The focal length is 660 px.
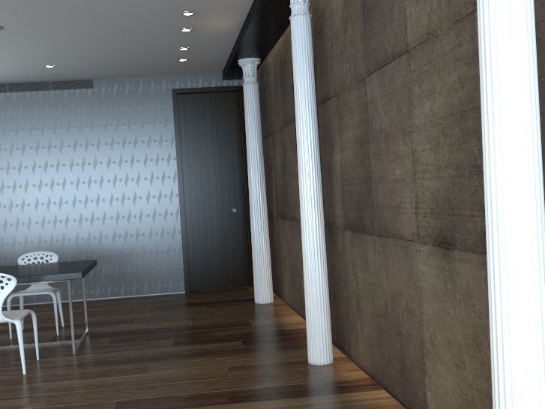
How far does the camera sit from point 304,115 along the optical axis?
196 inches

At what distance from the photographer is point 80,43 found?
273 inches

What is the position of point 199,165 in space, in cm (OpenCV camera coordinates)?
(-102, -54, 924)

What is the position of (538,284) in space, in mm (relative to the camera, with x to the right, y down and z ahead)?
(807, 243, 2073)

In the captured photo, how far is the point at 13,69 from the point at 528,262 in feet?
23.8

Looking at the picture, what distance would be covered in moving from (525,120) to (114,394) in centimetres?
341

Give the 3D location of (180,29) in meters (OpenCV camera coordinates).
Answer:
(-0.93, -1.75, 6.67)

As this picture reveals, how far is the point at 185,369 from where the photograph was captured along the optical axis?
198 inches

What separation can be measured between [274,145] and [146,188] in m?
2.16

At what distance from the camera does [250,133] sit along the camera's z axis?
7886 mm

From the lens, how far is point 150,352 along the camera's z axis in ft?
18.6

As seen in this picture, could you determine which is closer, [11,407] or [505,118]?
[505,118]

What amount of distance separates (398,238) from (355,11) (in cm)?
156

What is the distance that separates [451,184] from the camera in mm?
3128

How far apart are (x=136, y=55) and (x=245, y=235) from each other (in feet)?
9.83

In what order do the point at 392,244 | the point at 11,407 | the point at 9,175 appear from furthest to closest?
1. the point at 9,175
2. the point at 11,407
3. the point at 392,244

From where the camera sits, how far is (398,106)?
375 centimetres

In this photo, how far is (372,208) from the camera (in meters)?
4.33

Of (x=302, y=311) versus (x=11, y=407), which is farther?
(x=302, y=311)

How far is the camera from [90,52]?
7.33 m

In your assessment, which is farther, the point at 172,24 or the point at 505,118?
the point at 172,24

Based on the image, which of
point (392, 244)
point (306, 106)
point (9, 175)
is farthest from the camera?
point (9, 175)

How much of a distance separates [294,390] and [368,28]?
2361 millimetres
